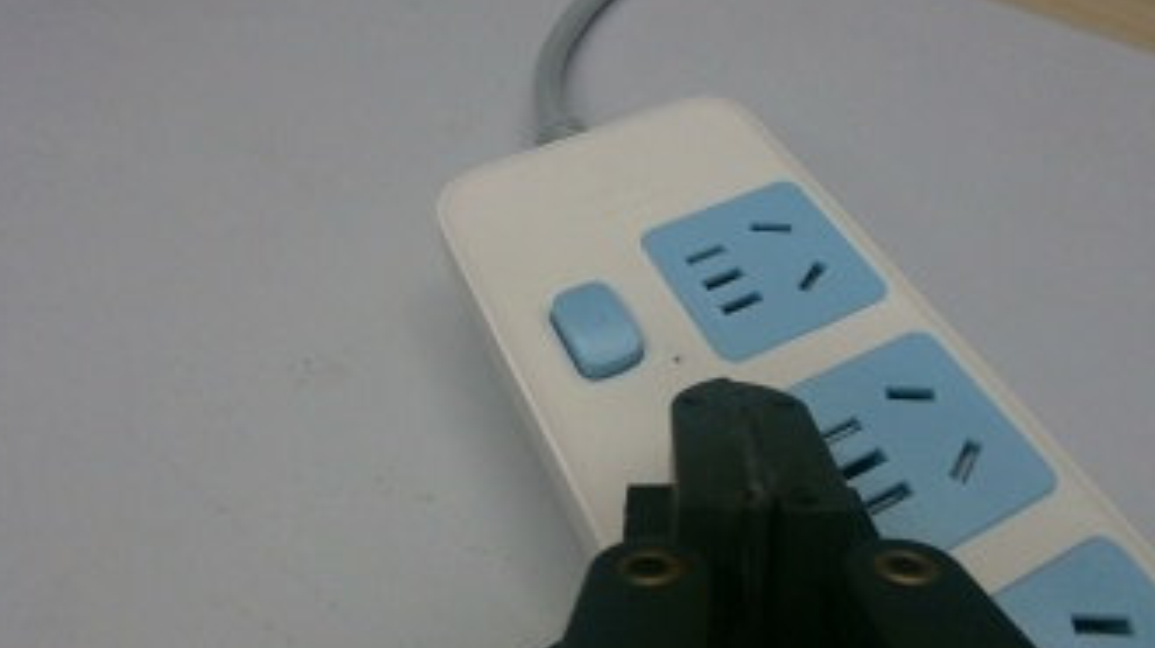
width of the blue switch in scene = 0.5 inches
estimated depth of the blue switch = 4.9 inches
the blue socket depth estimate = 4.6 inches
